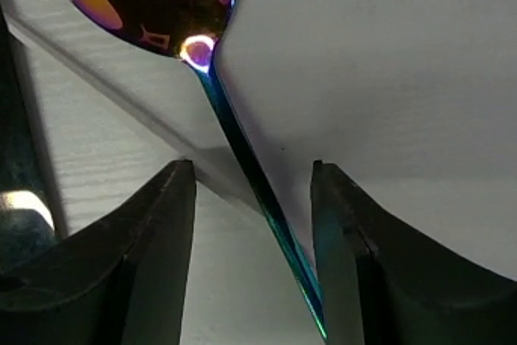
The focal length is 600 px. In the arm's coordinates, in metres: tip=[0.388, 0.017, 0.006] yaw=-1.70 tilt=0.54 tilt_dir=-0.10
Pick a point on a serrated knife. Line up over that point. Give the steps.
Serrated knife: at (15, 192)
Where the gripper would land: (250, 171)
Error right in the image ≈ -0.061 m
Error up in the image ≈ -0.006 m
Image right, in the arm's axes = (cos(yaw), sin(yaw)) = (cos(-1.70), sin(-1.70)) = (-0.129, -0.992)
Image up, in the arm's axes = (-sin(yaw), cos(yaw)) = (0.992, -0.129)
Move = error right * image right + error up * image up = -0.061 * (-0.129, -0.992) + (-0.006) * (0.992, -0.129) = (0.002, 0.061) m
Goal = tip + move = (0.388, 0.017) + (0.002, 0.061) = (0.390, 0.078) m
Length of the move = sqrt(0.002^2 + 0.061^2) = 0.061 m
Lined up before moving (within 0.02 m)? 0.061 >= 0.02, so no
